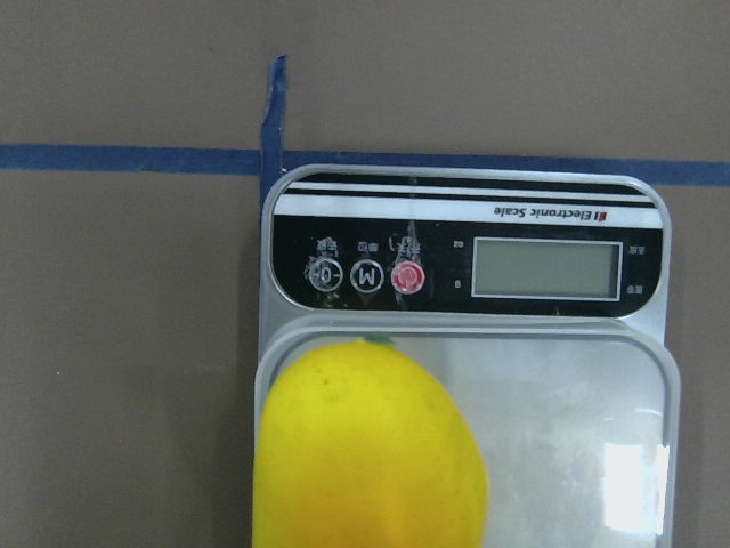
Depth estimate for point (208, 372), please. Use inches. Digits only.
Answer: 8.2
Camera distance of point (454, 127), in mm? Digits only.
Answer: 204
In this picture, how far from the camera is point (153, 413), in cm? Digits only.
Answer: 20.9
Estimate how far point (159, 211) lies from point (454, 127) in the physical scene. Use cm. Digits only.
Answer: 11.8
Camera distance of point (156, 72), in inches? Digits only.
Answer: 7.9
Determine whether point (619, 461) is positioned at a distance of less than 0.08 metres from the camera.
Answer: no
